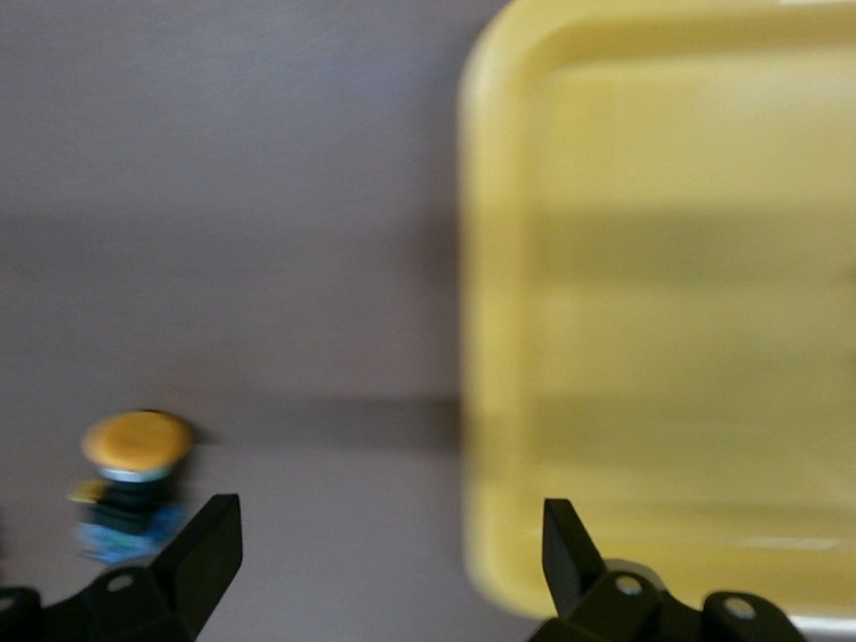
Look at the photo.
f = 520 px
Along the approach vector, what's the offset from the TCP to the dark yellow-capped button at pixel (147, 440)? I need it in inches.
Approx. 3.2 inches.
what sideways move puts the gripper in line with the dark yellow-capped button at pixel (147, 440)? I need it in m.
Left: 0.123 meters.
